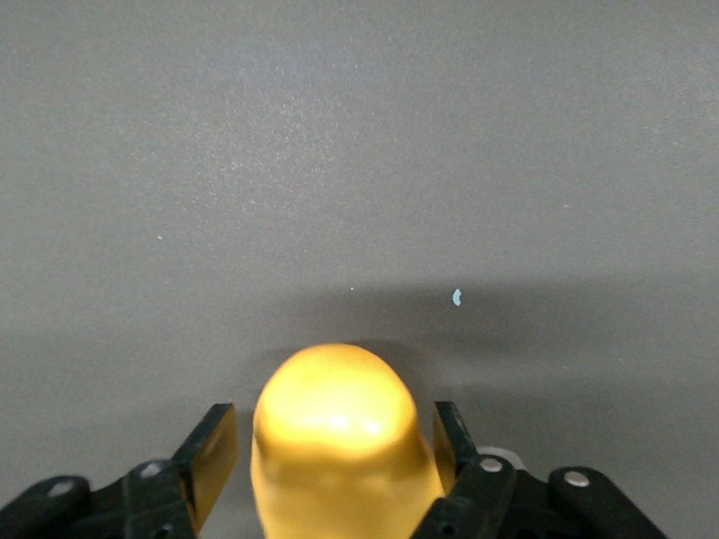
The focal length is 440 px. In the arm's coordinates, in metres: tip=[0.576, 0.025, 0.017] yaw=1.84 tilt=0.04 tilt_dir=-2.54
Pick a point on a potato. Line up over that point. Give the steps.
Potato: at (338, 427)
Where the gripper would land: (335, 438)
Gap right in the picture ≈ 0.003 m
Gap up in the picture ≈ 0.020 m
Picture right, in the arm's axes = (cos(yaw), sin(yaw)) = (cos(1.84), sin(1.84)) = (-0.266, 0.964)
Picture up, in the arm's axes = (-sin(yaw), cos(yaw)) = (-0.964, -0.266)
Move = gap right × picture right + gap up × picture up = 0.003 × (-0.266, 0.964) + 0.020 × (-0.964, -0.266) = (-0.020, -0.002) m
New position = tip + move = (0.576, 0.025) + (-0.020, -0.002) = (0.556, 0.023) m
Distance to move = √((-0.020)² + (-0.002)²) = 0.02010 m
Lined up to begin with (within 0.02 m)? 0.02010 ≥ 0.02, so no
